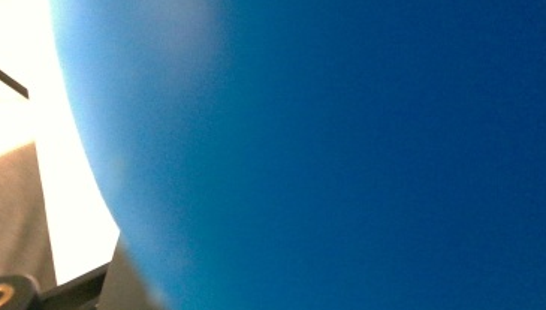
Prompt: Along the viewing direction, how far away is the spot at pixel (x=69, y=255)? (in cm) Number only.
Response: 21.8

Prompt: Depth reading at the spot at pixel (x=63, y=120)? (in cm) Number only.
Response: 28.1

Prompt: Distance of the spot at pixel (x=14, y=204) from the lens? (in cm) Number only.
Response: 30.5

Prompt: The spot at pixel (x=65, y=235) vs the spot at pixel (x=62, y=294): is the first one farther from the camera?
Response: yes

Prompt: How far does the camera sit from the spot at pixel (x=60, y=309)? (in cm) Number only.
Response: 6.9

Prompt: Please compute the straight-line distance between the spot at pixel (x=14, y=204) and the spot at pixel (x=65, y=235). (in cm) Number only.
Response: 12.5

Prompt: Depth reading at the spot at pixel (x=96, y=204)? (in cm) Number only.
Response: 23.7

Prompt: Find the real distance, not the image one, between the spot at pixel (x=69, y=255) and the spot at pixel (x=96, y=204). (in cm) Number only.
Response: 3.7

